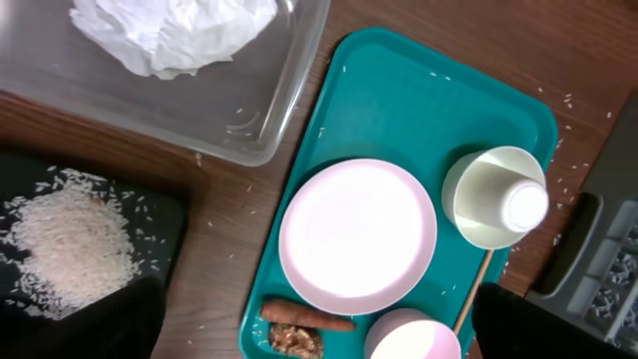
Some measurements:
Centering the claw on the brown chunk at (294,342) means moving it 2.9 centimetres left and 26.5 centimetres down.
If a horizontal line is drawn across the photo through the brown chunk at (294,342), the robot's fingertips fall above it.
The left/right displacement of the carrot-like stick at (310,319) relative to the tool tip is 1.1 centimetres left.
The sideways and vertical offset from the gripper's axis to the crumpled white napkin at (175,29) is 12.2 centimetres left and 6.7 centimetres up.
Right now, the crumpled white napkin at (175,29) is 27.0 centimetres from the gripper tips.
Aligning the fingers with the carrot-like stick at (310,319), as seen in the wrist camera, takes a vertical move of 23.7 centimetres down.
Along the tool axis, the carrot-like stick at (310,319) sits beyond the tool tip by 19.4 centimetres.
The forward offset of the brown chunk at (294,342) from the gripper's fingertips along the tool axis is 18.5 centimetres.
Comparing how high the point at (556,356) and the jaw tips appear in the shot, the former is lower.
